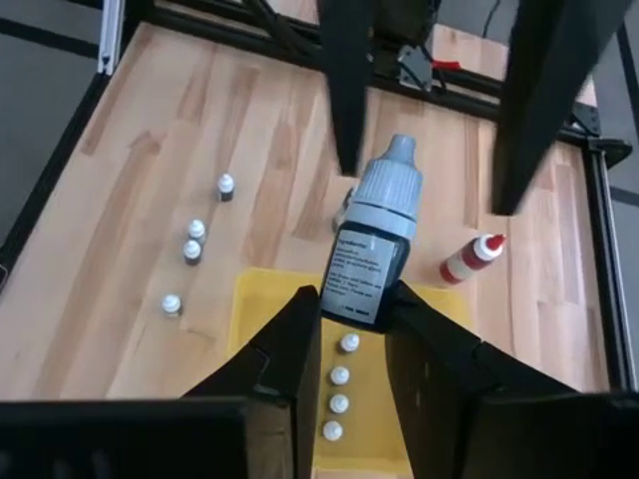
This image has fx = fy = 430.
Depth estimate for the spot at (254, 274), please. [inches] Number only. 20.2
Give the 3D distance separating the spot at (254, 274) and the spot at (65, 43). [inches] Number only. 62.6
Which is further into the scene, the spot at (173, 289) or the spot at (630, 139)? spot at (630, 139)
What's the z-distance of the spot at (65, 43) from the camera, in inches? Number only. 62.7
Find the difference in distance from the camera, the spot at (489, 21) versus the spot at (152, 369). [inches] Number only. 63.8
